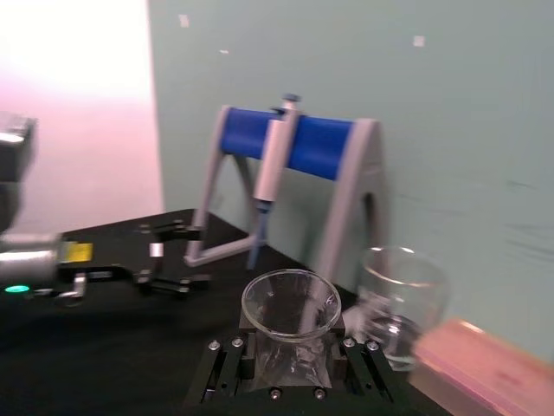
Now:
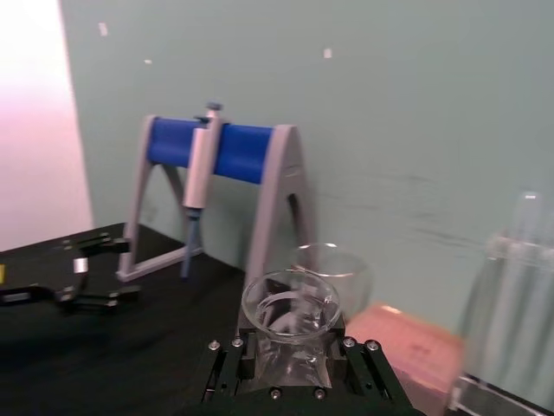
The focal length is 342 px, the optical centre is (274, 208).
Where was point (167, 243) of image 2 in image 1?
[232, 232]
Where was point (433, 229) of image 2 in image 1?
[533, 243]
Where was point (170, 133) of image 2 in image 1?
[245, 123]
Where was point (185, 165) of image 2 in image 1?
[258, 157]
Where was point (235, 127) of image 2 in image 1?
[313, 120]
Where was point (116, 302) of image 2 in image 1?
[188, 289]
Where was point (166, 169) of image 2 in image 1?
[237, 160]
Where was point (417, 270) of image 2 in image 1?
[508, 288]
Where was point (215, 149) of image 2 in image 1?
[290, 142]
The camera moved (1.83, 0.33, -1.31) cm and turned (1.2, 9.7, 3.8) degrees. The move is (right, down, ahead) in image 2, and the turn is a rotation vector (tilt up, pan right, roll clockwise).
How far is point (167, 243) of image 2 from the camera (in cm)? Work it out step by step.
Same point in image 1: (232, 232)
Lens distortion: small
With the camera's turn undone = (232, 232) rotated by (-1.2, -9.7, -3.8) degrees = (173, 245)
Shift in x = 173 − 167 = 6 px, too small to triangulate
Estimated depth ≈ 74.5 cm
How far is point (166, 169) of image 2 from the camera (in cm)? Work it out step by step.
Same point in image 1: (237, 160)
Lens distortion: small
With the camera's turn undone = (237, 160) rotated by (-1.2, -9.7, -3.8) degrees = (174, 170)
Shift in x = 174 − 166 = 8 px, too small to triangulate
Estimated depth ≈ 60.7 cm
